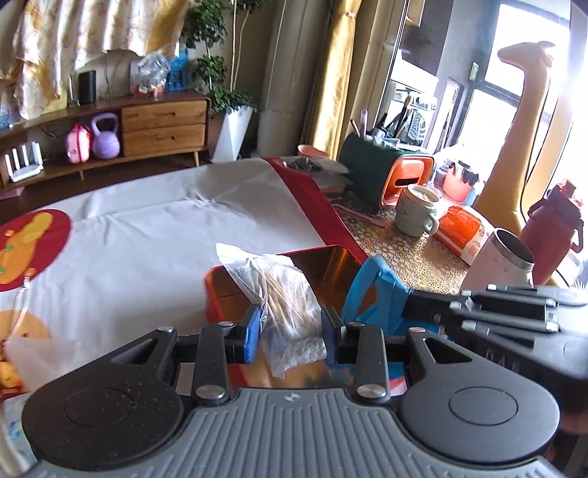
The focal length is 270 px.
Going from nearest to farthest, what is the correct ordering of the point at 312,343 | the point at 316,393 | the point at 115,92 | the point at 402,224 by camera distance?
the point at 316,393, the point at 312,343, the point at 402,224, the point at 115,92

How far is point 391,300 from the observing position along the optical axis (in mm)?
168

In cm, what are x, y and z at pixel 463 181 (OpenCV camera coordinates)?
(159.1, -58.2, 214.0)

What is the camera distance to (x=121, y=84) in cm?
127.2

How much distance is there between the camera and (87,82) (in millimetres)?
1067

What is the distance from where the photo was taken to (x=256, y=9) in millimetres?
1220

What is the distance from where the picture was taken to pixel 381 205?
21.03 inches

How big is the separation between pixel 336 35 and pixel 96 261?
5.191 ft

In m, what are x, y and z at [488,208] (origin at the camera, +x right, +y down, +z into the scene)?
(0.779, -0.143, 0.876)

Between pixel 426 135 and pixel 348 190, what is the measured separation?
2028mm

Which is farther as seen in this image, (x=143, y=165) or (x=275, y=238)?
(x=143, y=165)

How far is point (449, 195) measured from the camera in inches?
91.01

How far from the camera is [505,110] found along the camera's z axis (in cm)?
181.9

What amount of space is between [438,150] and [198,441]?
3003 mm

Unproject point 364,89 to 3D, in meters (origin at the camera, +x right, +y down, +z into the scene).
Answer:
(0.447, -0.948, 1.445)

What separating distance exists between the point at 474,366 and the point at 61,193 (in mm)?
1824

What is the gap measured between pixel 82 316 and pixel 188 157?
1563 mm

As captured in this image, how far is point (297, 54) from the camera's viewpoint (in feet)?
4.438

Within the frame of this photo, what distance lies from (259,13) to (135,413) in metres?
1.907

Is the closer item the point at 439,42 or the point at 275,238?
the point at 275,238

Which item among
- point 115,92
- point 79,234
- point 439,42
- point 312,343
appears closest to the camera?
point 312,343

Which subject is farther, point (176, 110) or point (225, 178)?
point (176, 110)

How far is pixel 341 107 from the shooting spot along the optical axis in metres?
1.495
